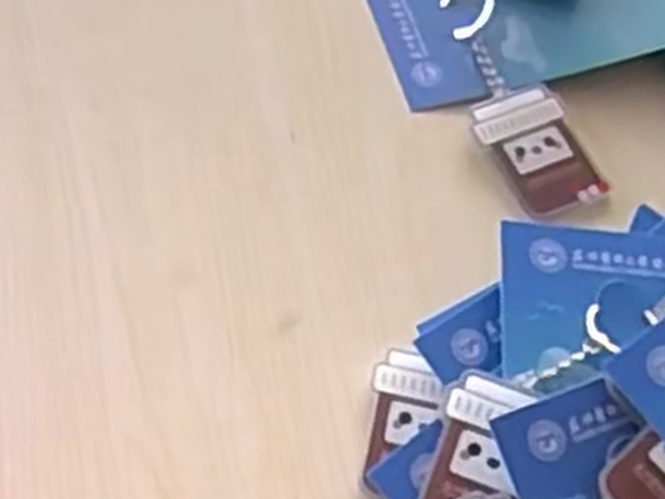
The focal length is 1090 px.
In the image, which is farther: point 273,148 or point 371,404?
point 273,148

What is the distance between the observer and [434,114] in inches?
16.88

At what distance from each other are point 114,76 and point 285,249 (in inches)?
4.25

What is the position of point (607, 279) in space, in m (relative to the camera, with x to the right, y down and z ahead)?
(0.091, 0.010, 0.367)

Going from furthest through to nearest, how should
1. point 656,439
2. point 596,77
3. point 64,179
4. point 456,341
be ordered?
point 596,77 → point 64,179 → point 456,341 → point 656,439

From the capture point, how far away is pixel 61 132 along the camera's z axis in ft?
1.367

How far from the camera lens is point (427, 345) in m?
0.362

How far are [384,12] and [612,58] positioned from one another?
0.310 ft

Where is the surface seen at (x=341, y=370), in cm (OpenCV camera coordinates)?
(0.3, 4.1, 36.4)

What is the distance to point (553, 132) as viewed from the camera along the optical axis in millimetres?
426

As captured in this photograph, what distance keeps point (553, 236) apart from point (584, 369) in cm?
5.0

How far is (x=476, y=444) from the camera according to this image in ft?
1.094

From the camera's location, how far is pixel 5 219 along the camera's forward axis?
1.274 feet

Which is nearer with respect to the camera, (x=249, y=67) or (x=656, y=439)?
(x=656, y=439)

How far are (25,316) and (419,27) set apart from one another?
7.94 inches

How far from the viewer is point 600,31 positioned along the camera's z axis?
1.462 feet

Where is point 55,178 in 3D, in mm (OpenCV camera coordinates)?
(-104, -27, 403)

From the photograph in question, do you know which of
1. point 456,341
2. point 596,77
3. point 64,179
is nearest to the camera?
point 456,341

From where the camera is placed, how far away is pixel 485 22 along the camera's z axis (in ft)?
1.471

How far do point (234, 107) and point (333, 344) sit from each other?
0.369 feet

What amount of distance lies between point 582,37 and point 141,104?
0.586 ft

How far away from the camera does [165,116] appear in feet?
1.391

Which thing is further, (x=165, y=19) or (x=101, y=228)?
(x=165, y=19)
